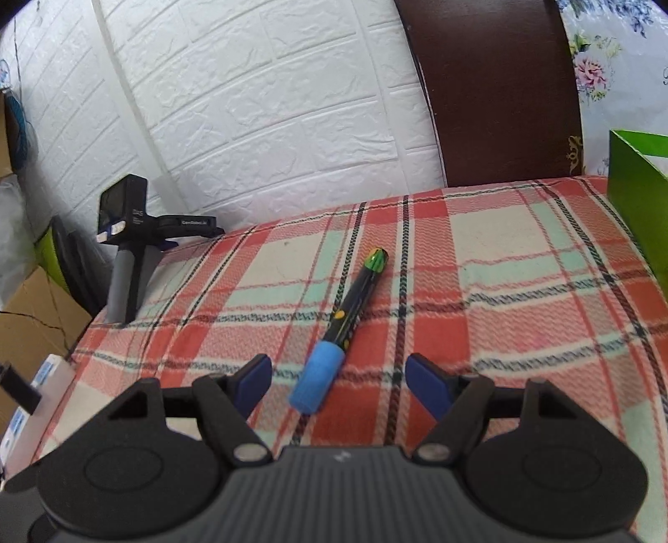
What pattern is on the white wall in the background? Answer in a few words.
Embossed bricks

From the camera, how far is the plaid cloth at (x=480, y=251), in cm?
21.2

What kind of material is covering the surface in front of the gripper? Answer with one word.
Fabric

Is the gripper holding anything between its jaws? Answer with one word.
No

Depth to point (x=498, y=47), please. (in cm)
20.2

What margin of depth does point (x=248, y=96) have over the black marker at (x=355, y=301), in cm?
10.4

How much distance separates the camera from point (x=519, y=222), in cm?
22.3

